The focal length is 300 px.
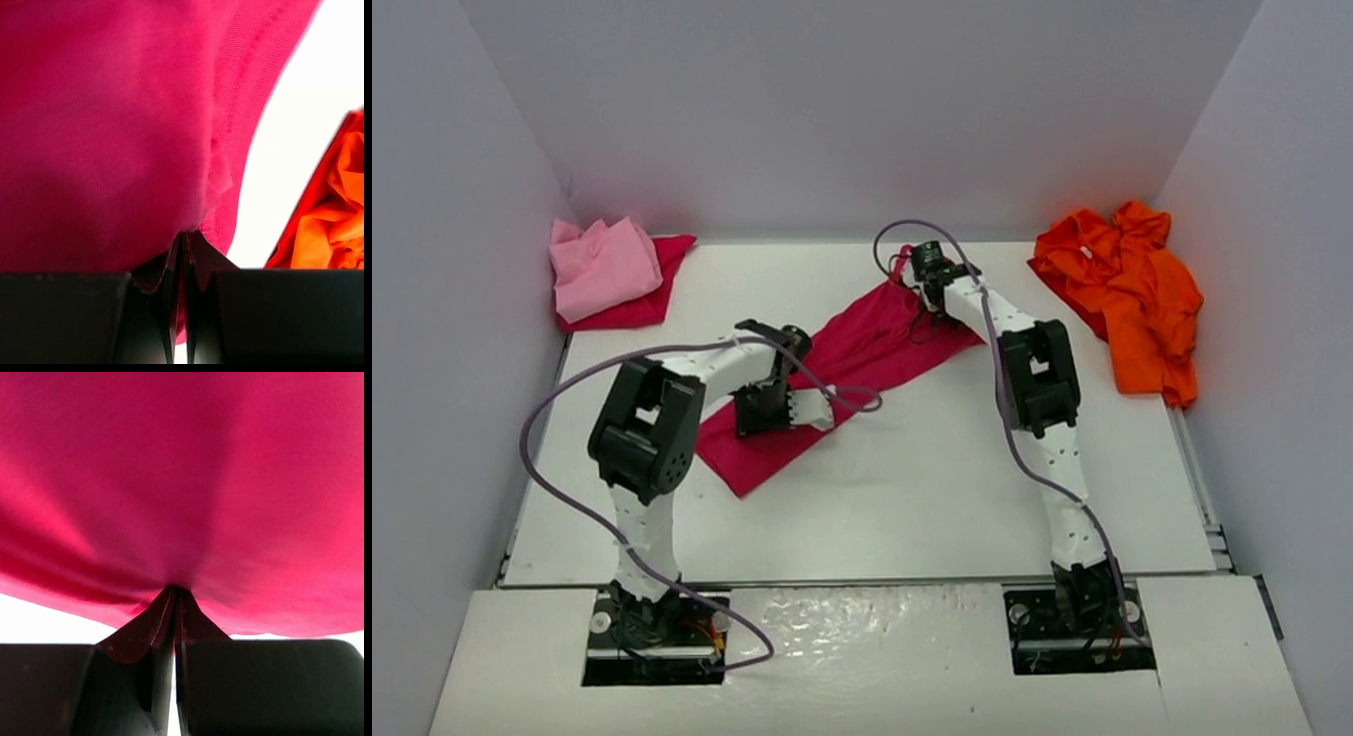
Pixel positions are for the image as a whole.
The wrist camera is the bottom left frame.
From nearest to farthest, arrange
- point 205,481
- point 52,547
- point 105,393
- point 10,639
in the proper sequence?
1. point 105,393
2. point 205,481
3. point 52,547
4. point 10,639

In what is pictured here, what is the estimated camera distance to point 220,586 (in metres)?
0.15

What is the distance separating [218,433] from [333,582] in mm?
102

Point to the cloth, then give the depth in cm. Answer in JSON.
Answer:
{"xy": [176, 508], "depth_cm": 10.2}

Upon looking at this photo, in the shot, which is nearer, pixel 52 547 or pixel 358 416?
pixel 358 416

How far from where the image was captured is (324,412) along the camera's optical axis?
72mm

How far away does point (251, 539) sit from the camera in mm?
115

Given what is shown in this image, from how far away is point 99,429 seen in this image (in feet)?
0.26

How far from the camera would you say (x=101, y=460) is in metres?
0.09

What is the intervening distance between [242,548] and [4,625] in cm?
18.1

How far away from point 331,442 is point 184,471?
41 mm

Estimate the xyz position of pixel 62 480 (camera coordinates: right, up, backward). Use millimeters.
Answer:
(-38, 23, -94)

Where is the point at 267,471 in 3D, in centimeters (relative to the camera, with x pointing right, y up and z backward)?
(2.5, 2.4, -8.7)

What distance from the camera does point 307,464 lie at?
84 mm

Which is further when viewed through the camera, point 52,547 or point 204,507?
point 52,547

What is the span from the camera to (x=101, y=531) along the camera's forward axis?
4.52 inches

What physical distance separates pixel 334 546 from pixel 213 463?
0.07m

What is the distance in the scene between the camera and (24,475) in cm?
9.3
